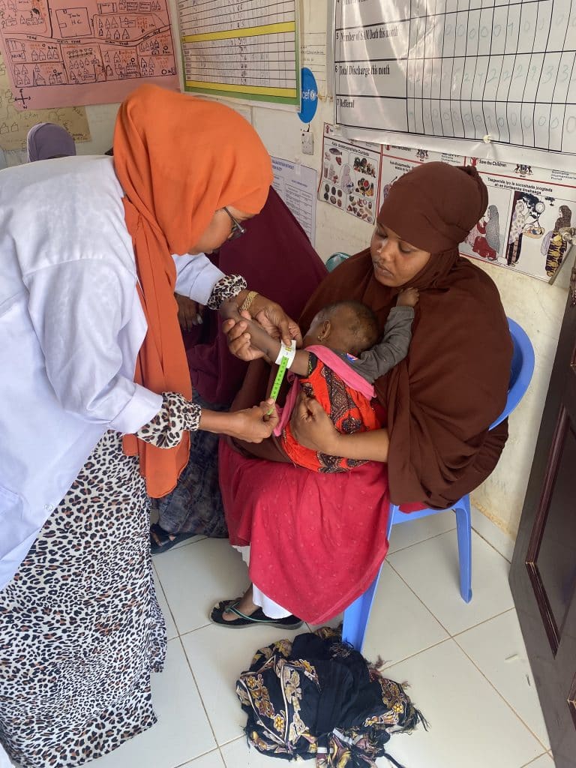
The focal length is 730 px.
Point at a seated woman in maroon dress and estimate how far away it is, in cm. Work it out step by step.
Pixel: (414, 397)
Edges: (276, 624), (483, 186)
Span in pixels = sqrt((483 - 276)^2 + (624 - 186)^2) = 484 px
True span ≈ 105.2 cm
Depth = focal length * true span / span in pixels = 730 * 105.2 / 484 = 158.7 cm
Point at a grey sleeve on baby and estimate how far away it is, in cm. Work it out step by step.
Pixel: (388, 346)
Edges: (365, 379), (412, 308)
Span in pixels = sqrt((412 - 365)^2 + (379 - 308)^2) = 85 px
True span ≈ 18.0 cm
Depth = focal length * true span / span in pixels = 730 * 18.0 / 85 = 154.6 cm
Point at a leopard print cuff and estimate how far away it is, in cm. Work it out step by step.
Pixel: (171, 421)
Edges: (145, 442), (193, 403)
Span in pixels = sqrt((193 - 145)^2 + (442 - 403)^2) = 62 px
True span ≈ 10.8 cm
Depth = focal length * true span / span in pixels = 730 * 10.8 / 62 = 127.2 cm
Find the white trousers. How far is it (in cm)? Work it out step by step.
Pixel: (260, 595)
Edges: (237, 547), (277, 618)
Span in pixels = sqrt((277 - 237)^2 + (618 - 547)^2) = 81 px
True span ≈ 19.4 cm
Depth = focal length * true span / span in pixels = 730 * 19.4 / 81 = 174.8 cm
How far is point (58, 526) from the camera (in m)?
1.334
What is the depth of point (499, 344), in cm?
154.0
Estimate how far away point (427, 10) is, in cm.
179.6
